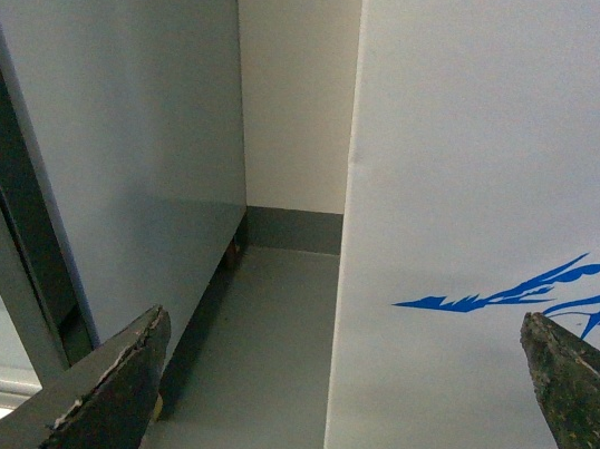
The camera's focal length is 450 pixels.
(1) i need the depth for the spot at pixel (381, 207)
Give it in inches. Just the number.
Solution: 9.7
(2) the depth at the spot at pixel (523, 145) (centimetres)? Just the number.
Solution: 21.6
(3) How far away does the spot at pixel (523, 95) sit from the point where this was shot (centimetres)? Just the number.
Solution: 20.4
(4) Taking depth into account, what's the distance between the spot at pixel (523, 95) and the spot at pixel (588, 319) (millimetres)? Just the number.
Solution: 152
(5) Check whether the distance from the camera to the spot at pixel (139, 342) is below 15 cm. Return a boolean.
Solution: True
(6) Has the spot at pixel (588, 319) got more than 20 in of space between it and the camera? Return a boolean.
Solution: False
